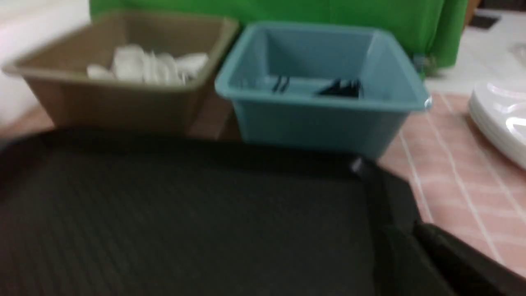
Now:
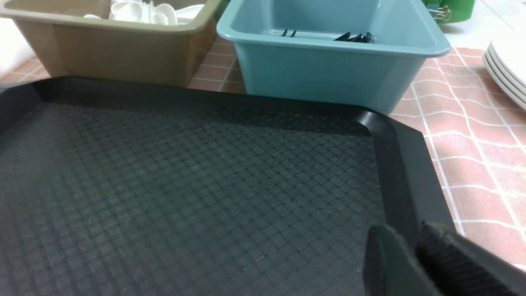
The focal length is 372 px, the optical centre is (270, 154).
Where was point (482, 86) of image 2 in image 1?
[467, 131]
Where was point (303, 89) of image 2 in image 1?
[295, 136]
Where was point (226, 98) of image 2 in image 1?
[223, 146]
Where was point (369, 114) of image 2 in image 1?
[359, 160]
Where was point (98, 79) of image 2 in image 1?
[101, 129]
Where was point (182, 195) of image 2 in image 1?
[179, 242]
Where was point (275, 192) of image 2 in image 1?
[270, 237]
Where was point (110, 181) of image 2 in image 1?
[110, 228]
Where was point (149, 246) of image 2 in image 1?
[146, 293]
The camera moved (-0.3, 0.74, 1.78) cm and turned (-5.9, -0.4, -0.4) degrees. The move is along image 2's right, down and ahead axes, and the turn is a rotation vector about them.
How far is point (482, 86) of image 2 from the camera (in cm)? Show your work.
In image 1: (467, 131)
Lens distortion: small
Corrected for the turn = (467, 131) rotated by (5.9, 0.4, 0.4) degrees = (473, 93)
Shift in x = 473 - 482 = -9 px, too small to triangulate
Depth: about 47.5 cm
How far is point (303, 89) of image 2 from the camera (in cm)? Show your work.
In image 1: (295, 136)
Lens distortion: small
Corrected for the turn = (295, 136) rotated by (5.9, 0.4, 0.4) degrees = (298, 97)
Shift in y = 97 - 89 = 8 px, too small to triangulate
Depth: about 40.4 cm
